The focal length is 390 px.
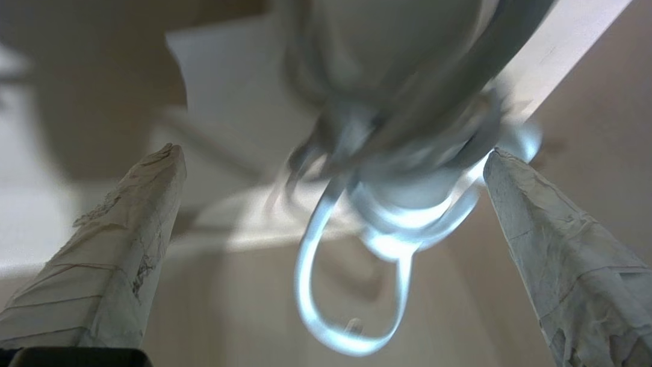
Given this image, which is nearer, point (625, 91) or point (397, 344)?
point (625, 91)

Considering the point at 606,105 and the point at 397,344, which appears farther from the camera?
the point at 397,344

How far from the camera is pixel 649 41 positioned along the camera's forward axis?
127 millimetres

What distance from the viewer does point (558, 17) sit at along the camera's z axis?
128mm

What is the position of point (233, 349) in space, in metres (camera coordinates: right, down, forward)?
(-0.043, 0.077, 0.179)

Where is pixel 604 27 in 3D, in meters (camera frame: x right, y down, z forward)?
(0.094, -0.053, 0.136)

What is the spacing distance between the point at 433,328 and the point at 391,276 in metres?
0.034

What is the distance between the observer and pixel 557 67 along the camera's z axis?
5.76 inches

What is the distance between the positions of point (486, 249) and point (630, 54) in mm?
108

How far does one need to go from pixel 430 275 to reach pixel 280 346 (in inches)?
3.66

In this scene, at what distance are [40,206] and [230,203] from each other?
75mm

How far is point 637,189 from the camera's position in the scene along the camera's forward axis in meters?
0.133

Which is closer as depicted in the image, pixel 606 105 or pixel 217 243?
pixel 606 105

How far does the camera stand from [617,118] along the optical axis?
13.7cm

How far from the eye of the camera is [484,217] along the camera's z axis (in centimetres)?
21.2

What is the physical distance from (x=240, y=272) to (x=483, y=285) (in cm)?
12.8

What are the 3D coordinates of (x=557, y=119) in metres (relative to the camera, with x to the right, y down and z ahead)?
(0.090, -0.025, 0.156)

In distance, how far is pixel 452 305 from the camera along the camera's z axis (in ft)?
0.708

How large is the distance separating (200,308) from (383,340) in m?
0.093

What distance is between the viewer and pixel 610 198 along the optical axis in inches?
5.57

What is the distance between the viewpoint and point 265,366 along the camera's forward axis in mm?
178
